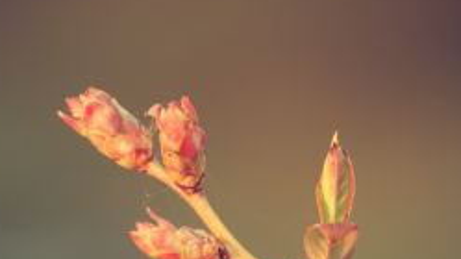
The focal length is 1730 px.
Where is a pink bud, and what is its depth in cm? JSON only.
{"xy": [176, 245], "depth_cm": 21.3}
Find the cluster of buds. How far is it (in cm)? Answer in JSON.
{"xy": [330, 226], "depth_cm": 21.9}
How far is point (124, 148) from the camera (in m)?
0.216
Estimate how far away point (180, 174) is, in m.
0.218
